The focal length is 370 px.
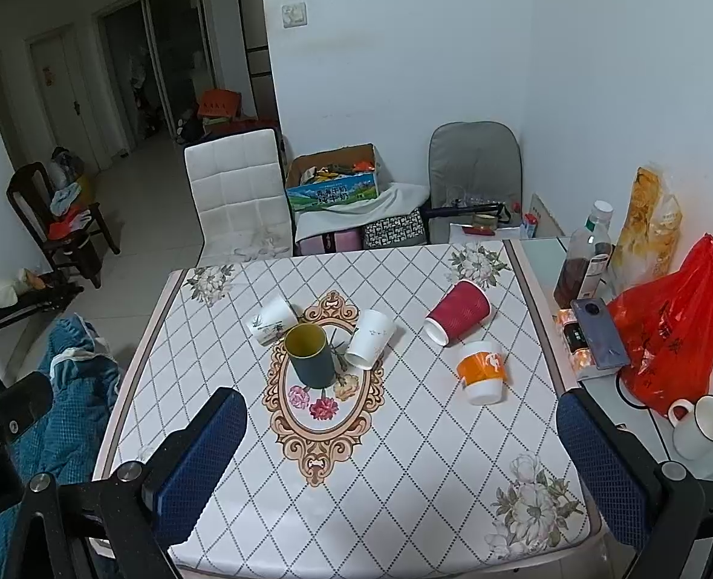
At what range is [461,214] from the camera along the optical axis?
141.6 centimetres

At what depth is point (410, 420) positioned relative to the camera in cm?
63.6

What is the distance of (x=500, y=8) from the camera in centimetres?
96.3

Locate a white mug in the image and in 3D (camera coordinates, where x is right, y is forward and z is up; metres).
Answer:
(701, 426), at (0.620, 0.426, -0.264)

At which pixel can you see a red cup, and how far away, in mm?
[459,310], 712 mm

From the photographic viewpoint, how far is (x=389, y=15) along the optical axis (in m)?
1.030

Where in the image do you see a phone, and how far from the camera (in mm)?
[601,333], 621 mm

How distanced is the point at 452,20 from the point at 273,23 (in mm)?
631

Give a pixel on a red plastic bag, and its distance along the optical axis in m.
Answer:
(670, 333), 0.483 m

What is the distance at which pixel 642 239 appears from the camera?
0.580 meters

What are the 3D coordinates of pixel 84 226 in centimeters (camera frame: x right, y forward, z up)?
(-191.2, 206.5, 41.7)

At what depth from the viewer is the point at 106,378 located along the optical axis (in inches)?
40.32

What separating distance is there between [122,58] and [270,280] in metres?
4.212

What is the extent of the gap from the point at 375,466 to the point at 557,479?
31.8 centimetres

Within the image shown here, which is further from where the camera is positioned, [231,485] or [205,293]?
[205,293]

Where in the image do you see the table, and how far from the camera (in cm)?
(392, 526), 50.3 cm

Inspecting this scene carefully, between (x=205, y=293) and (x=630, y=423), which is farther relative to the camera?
(x=205, y=293)

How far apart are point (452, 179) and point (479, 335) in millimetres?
916

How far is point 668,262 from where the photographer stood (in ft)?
1.822

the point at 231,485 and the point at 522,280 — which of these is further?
the point at 522,280

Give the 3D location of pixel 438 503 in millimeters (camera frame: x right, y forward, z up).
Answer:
(123, 523, -348)

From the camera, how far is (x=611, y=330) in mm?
619

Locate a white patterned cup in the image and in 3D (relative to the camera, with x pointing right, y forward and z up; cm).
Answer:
(271,320), at (-17.5, 75.6, -6.3)
